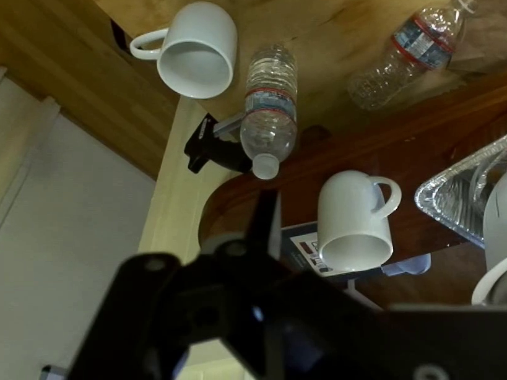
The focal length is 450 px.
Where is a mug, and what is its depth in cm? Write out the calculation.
Position in the image: (194, 56)
Opposite edges: (160, 76), (236, 28)
Apparent span = √((236 − 160)² + (76 − 28)²) = 90 px
True span ≈ 10.3 cm
Depth = focal length × true span ÷ apparent span = 450 × 10.3 ÷ 90 = 51.5 cm
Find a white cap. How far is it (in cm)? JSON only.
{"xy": [265, 161], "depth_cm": 47.8}
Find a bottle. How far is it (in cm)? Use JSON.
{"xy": [422, 43], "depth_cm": 54.1}
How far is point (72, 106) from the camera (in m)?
1.82
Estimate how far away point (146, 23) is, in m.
0.56
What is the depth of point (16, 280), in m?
1.51
